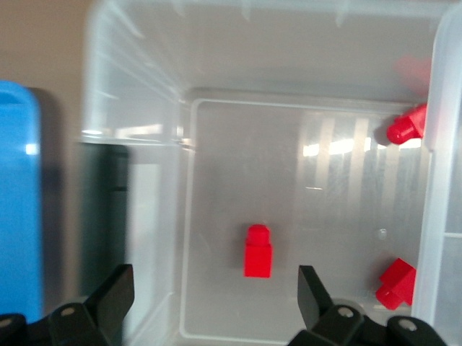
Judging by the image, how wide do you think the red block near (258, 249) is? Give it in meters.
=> 0.030 m
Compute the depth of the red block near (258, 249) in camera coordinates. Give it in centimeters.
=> 31.6 cm
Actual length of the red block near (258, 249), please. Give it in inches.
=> 2.3 in
